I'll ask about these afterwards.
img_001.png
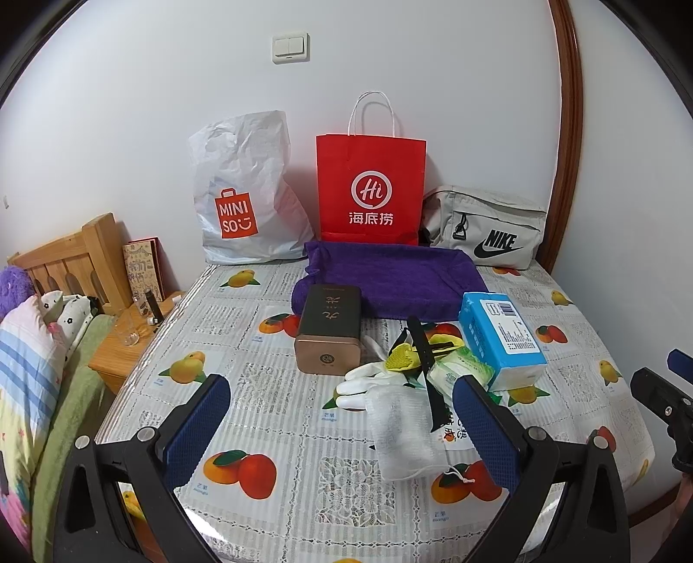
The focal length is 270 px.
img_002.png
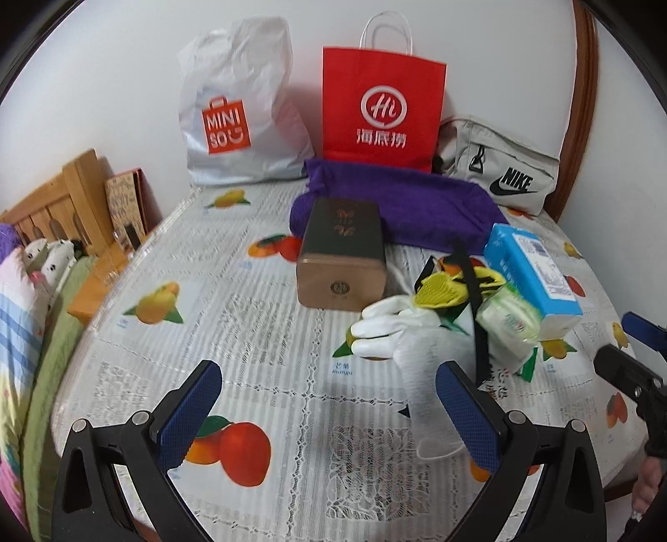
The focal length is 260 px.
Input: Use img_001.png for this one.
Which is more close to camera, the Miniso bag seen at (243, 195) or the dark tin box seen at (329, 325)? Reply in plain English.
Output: In the depth comparison of the Miniso bag seen at (243, 195) and the dark tin box seen at (329, 325), the closer one is the dark tin box.
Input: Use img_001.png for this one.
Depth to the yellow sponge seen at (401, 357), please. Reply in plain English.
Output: The yellow sponge seen at (401, 357) sits 0.303 m from the camera.
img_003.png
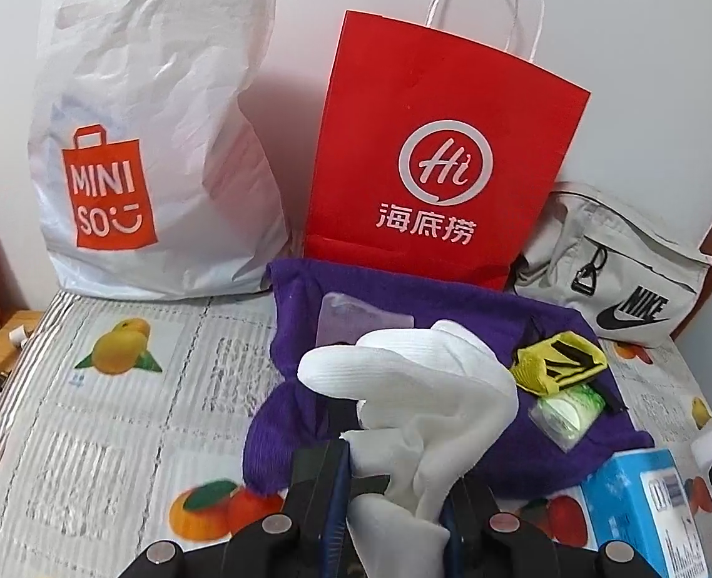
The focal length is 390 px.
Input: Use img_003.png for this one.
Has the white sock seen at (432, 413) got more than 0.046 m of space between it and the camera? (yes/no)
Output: yes
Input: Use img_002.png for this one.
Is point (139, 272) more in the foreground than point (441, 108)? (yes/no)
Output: yes
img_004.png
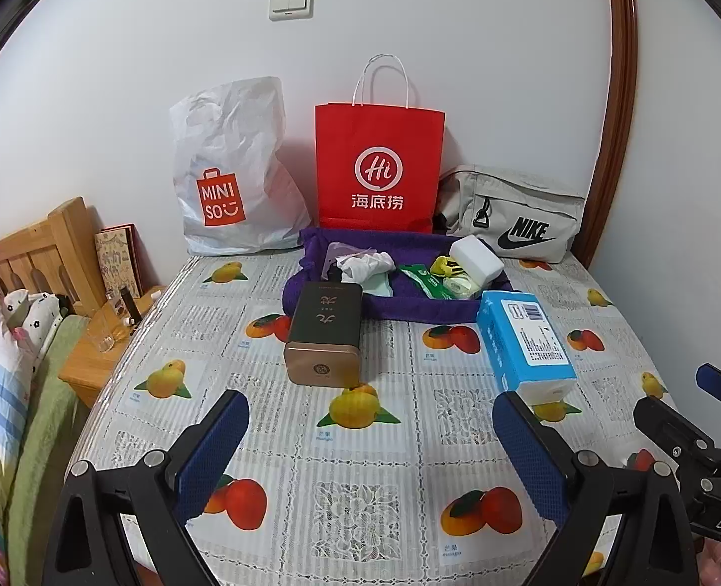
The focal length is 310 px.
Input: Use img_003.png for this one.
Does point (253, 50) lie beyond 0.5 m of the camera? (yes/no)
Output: no
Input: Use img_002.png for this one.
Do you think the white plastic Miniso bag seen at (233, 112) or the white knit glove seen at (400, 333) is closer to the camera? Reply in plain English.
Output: Depth-wise, of the white plastic Miniso bag seen at (233, 112) and the white knit glove seen at (400, 333), the nearer is the white knit glove.
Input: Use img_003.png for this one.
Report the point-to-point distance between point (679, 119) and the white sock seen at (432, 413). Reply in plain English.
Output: Going straight from point (679, 119) to the white sock seen at (432, 413) covers 0.616 m.
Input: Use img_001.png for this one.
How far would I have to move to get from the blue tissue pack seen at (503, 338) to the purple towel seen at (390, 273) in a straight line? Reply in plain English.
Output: In the real scene, the blue tissue pack seen at (503, 338) and the purple towel seen at (390, 273) are separated by 0.281 m, point to point.
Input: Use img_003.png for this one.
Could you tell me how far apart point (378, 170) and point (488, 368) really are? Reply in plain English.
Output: Between point (378, 170) and point (488, 368), the distance is 0.248 m.
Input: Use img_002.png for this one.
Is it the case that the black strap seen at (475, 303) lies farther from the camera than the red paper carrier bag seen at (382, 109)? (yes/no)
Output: no
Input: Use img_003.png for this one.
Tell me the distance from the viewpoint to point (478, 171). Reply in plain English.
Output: The camera depth at point (478, 171) is 0.331 m.
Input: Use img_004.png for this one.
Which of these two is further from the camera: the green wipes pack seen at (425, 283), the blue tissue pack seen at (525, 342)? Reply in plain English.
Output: Comparing the blue tissue pack seen at (525, 342) and the green wipes pack seen at (425, 283), the more distant object is the green wipes pack.
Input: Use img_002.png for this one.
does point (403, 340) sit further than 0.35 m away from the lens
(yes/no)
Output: no
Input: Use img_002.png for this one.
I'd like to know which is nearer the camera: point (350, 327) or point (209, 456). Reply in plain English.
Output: Between point (209, 456) and point (350, 327), the nearer to the camera turns out to be point (209, 456).
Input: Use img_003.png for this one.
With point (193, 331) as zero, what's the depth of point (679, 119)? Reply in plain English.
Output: Depth-wise, point (679, 119) exceeds point (193, 331) by 0.062 m.
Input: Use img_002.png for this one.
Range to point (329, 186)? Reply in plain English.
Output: The camera depth at point (329, 186) is 0.428 m.
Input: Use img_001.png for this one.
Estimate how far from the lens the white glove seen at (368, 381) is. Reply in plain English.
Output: The white glove seen at (368, 381) is at a depth of 0.308 m.
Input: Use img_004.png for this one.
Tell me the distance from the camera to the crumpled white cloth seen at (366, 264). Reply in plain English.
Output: The distance between the lens and the crumpled white cloth seen at (366, 264) is 0.444 m.
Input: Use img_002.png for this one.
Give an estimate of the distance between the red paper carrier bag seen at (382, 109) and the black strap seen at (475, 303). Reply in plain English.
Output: Between the red paper carrier bag seen at (382, 109) and the black strap seen at (475, 303), the distance is 0.394 m.
